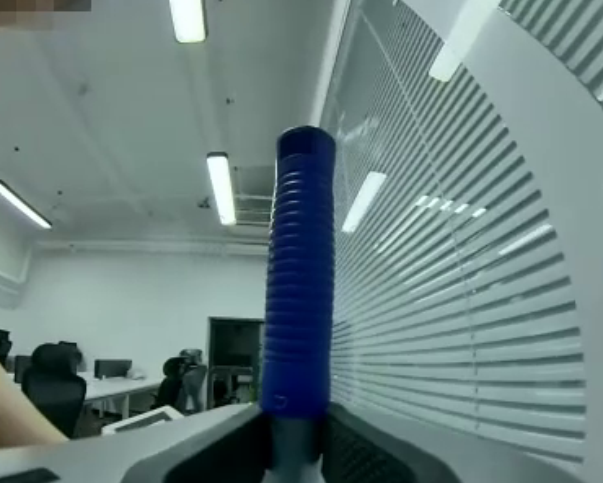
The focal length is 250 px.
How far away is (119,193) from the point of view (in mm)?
3292

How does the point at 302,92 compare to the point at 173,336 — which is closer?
the point at 302,92

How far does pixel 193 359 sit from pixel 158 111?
2786 millimetres

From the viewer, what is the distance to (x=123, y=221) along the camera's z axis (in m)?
3.769

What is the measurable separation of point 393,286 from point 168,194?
386.4cm

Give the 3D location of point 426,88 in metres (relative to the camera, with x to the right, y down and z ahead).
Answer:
(0.218, -0.275, 0.386)

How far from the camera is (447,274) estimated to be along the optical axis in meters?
0.320

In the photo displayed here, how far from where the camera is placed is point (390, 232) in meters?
0.520

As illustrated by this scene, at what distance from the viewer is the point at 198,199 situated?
3731 millimetres

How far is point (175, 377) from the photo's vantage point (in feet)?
5.403

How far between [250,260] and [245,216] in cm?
75.4

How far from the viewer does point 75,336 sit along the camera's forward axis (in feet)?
9.495

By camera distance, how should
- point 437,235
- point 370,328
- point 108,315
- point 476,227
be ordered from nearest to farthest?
point 476,227, point 437,235, point 370,328, point 108,315

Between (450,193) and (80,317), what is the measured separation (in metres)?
4.849

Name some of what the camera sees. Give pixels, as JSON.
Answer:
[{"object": "blue grip", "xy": [300, 274]}]

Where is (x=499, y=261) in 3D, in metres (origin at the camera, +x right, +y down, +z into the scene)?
(0.217, 0.015, 0.229)

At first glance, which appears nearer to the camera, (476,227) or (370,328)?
(476,227)

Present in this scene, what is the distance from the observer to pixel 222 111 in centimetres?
264.4
